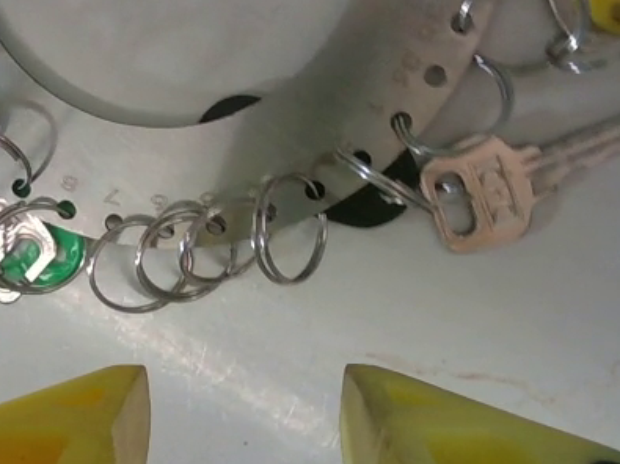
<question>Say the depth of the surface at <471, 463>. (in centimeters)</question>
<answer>About 7.8cm</answer>
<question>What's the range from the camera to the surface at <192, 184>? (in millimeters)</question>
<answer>About 136mm</answer>
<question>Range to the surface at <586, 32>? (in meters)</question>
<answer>About 0.129m</answer>
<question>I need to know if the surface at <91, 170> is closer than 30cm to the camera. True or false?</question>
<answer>True</answer>
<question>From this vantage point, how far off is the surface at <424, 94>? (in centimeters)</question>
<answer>About 13.1cm</answer>
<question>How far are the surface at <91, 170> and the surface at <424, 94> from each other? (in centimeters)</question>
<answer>About 7.5cm</answer>
